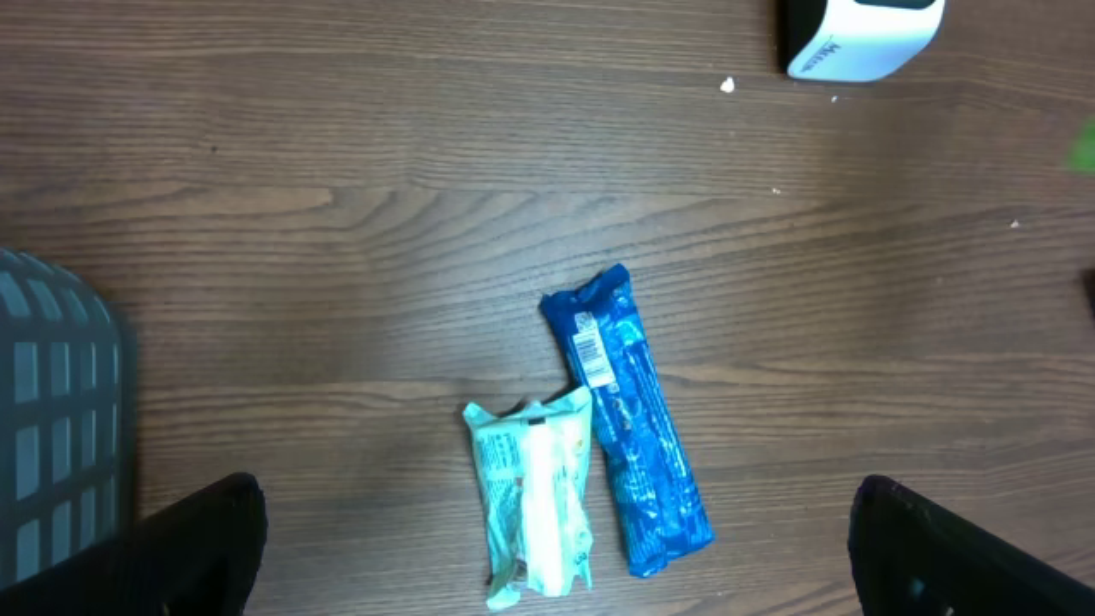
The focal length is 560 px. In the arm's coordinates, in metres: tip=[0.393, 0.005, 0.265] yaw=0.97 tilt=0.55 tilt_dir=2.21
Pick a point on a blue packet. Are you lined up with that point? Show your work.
Blue packet: pixel (591, 313)
Spot straight below the gripper: (464, 387)
Offset right in the image ≈ 0.077 m
Offset up in the image ≈ 0.048 m
Image right, in the arm's axes = (cos(yaw), sin(yaw)) = (cos(0.97), sin(0.97)) = (0.565, 0.825)
Image up, in the arm's axes = (-sin(yaw), cos(yaw)) = (-0.825, 0.565)
Move = offset right × image right + offset up × image up = 0.077 × (0.565, 0.825) + 0.048 × (-0.825, 0.565) = (0.004, 0.091) m
New position = tip + move = (0.393, 0.005) + (0.004, 0.091) = (0.397, 0.096) m
Length of the move = √(0.004² + 0.091²) = 0.091 m
Lined up (within 0.02 m)? 0.091 ≥ 0.02, so no
